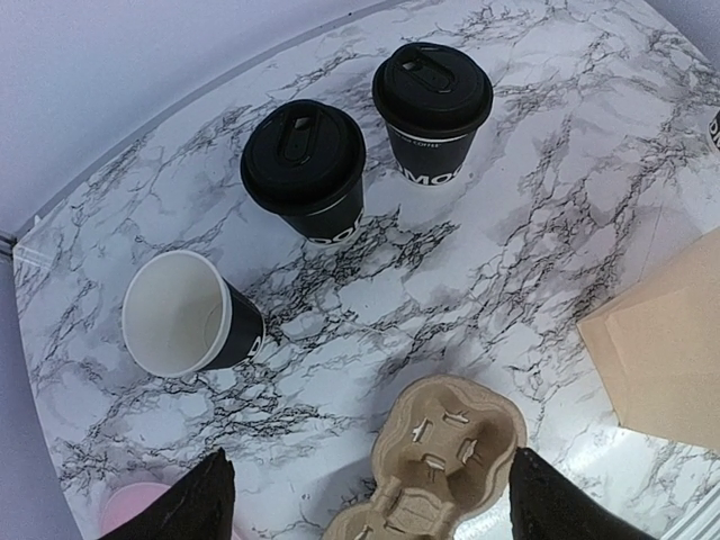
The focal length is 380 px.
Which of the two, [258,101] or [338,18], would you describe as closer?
[258,101]

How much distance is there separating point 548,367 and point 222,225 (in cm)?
33.9

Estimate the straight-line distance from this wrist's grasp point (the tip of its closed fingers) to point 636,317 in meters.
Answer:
0.217

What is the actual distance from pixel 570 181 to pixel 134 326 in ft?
1.337

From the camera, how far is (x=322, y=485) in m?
0.293

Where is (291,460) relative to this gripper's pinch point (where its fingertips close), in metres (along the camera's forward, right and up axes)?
(0.208, -0.066, -0.106)

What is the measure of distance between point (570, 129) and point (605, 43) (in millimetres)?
198

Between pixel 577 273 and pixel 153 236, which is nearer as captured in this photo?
pixel 577 273

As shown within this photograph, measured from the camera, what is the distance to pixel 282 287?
1.123ft

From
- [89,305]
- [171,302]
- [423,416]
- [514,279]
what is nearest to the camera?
[171,302]

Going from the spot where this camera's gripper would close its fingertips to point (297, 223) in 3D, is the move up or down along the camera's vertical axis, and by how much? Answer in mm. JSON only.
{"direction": "up", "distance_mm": 92}

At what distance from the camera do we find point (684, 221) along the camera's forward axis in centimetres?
31.3

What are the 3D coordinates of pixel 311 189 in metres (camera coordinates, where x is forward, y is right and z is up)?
(0.232, -0.035, 0.055)

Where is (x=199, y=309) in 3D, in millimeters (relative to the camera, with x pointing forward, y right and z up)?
(255, -120, -23)

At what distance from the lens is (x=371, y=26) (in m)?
0.422

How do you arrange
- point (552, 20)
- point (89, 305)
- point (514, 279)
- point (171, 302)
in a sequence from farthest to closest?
point (552, 20) > point (89, 305) > point (514, 279) > point (171, 302)

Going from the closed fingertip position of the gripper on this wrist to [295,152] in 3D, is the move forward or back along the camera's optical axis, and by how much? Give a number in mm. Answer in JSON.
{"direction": "forward", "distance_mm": 147}

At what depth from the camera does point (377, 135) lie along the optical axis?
0.373 metres

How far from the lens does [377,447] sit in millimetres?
258

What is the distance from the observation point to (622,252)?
1.030 feet

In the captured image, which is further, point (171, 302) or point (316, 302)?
point (316, 302)

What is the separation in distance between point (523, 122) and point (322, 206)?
0.852 ft

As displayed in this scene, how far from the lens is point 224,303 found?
233 mm

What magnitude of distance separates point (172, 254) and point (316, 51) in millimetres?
331

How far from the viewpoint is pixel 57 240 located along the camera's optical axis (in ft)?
1.302

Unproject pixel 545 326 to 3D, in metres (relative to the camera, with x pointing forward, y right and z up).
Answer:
(0.307, 0.156, -0.043)

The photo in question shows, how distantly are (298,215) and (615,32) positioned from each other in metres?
0.536
